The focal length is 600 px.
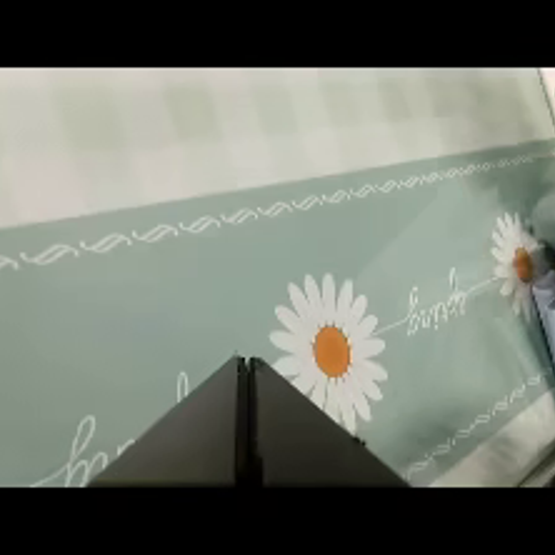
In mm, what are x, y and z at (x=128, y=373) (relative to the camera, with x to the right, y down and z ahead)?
(-87, 56, 346)

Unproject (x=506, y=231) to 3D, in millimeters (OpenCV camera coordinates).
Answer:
(243, -49, 648)

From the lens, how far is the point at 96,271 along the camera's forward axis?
0.347m

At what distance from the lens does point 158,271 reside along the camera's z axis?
37.4 centimetres

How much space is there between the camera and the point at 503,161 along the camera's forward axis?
676mm

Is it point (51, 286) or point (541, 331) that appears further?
point (541, 331)

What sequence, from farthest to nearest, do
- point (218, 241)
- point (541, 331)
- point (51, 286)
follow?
point (541, 331) → point (218, 241) → point (51, 286)

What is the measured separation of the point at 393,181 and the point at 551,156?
0.320 meters

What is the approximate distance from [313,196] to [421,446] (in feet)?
0.726

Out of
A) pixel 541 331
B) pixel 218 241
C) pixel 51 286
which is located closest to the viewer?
pixel 51 286

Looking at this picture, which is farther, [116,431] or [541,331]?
[541,331]

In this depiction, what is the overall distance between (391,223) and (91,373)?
30.0 cm

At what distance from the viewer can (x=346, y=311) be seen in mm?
471

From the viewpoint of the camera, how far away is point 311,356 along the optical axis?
0.438 m

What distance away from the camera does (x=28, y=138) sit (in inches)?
13.29

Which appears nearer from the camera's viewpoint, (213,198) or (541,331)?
(213,198)

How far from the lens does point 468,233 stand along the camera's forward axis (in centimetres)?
60.2

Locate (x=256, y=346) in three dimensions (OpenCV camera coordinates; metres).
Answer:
(-0.014, 0.047, 0.409)

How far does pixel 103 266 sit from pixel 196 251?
2.60 inches

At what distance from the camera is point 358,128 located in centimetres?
52.6

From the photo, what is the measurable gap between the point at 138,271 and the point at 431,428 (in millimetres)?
287

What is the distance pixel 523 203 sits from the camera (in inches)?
26.98

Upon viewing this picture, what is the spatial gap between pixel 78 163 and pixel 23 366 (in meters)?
0.123
